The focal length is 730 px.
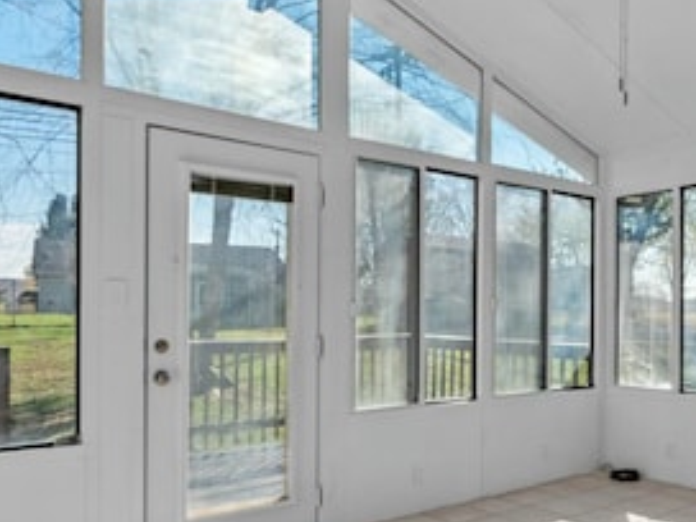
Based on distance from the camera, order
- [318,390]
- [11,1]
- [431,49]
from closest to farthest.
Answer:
[11,1] → [318,390] → [431,49]

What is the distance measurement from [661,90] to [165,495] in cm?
385

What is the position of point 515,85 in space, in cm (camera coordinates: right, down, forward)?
(120, -122, 513)

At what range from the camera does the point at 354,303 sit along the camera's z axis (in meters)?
4.23

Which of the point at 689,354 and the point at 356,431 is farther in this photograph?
the point at 689,354

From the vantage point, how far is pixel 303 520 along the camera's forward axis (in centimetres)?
395

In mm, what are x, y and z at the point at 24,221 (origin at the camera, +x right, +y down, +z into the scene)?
(-1403, -159, 3335)

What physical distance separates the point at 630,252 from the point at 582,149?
0.88 meters

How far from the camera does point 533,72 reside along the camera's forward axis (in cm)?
493

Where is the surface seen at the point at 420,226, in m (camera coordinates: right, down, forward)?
(0.48, -0.20, 4.57)

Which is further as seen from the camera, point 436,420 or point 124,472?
point 436,420

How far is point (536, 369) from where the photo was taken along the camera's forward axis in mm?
5183

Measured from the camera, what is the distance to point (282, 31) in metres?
4.14

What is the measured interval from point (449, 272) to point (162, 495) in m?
2.24

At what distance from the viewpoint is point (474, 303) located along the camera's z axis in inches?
189

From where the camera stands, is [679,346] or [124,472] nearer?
[124,472]

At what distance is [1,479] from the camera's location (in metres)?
3.15

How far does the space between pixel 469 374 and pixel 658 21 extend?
241 centimetres

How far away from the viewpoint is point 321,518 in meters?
4.00

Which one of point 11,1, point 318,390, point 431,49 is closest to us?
point 11,1

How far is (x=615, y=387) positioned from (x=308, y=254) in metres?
2.91

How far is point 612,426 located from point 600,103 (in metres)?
2.45

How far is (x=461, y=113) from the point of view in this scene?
4.88 m
